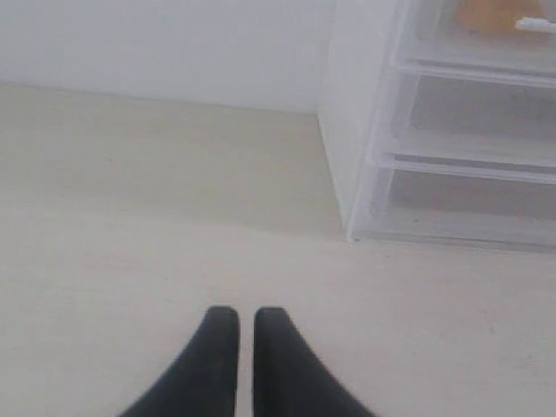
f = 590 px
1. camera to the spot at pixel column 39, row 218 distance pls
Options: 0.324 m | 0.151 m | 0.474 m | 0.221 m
0.474 m
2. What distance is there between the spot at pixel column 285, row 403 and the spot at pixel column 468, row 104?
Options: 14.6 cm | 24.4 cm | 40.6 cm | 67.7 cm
40.6 cm
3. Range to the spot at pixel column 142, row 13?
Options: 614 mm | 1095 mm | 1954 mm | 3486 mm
614 mm
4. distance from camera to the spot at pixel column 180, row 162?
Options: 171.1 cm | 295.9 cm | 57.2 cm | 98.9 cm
57.2 cm
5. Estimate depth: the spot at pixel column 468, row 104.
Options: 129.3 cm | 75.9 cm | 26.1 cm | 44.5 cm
44.5 cm
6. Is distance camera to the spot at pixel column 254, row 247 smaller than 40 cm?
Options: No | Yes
No
